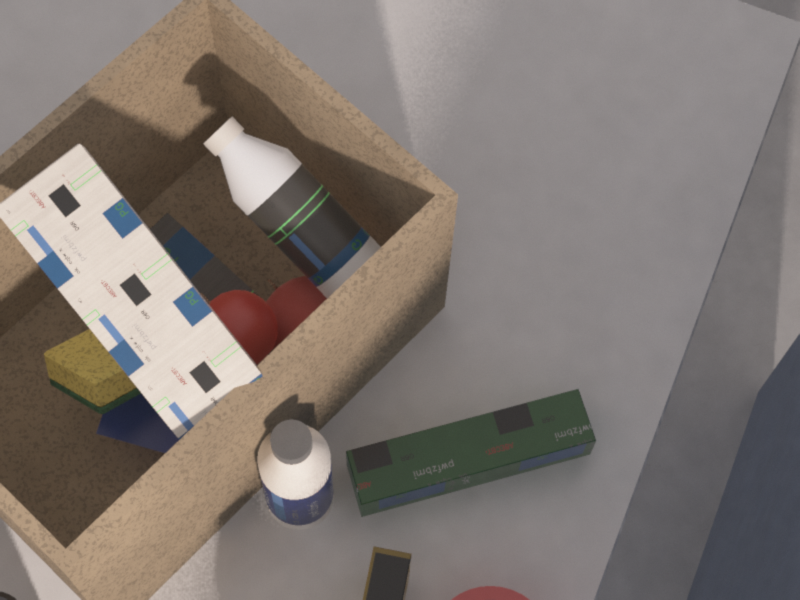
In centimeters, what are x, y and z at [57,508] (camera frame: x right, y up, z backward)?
(-27.5, -16.7, -128.2)

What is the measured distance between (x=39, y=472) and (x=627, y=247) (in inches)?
20.82

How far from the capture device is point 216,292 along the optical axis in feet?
4.294

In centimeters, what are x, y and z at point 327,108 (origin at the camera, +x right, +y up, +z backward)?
(-5.4, 14.2, -118.8)

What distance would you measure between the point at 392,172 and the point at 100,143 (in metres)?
0.234

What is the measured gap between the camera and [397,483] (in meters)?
1.256

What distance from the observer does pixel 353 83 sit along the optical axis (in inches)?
56.48

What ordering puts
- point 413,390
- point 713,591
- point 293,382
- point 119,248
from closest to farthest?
1. point 119,248
2. point 293,382
3. point 413,390
4. point 713,591

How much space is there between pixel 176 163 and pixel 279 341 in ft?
0.724

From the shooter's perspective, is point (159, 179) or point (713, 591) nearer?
point (159, 179)

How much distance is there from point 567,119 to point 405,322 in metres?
0.268

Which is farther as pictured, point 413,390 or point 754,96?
point 754,96

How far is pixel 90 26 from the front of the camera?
4.763ft

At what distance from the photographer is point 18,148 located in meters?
1.159

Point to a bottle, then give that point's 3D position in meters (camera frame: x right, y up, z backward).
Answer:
(292, 208), at (-0.080, 0.068, -1.191)

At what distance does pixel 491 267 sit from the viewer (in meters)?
1.370

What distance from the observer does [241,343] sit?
1189 mm

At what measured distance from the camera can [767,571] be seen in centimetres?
157.6
